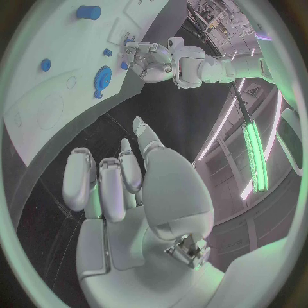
What depth does the camera see pixel (224, 138) at? I need it in centimetres. Round it. Reply in plain English. Answer: 261 cm, roughly.
Compare the depth of the blue gear near (102, 79) and pixel (212, 86). Which is farther? Reply in plain English. Answer: Looks like pixel (212, 86).
What is the depth value of pixel (110, 94)? I need it in centimetres. Round it. Reply in plain English. Answer: 30 cm or so.
Does the camera see pixel (217, 185) from a shorter distance than pixel (130, 119)? Return a boolean. Answer: false
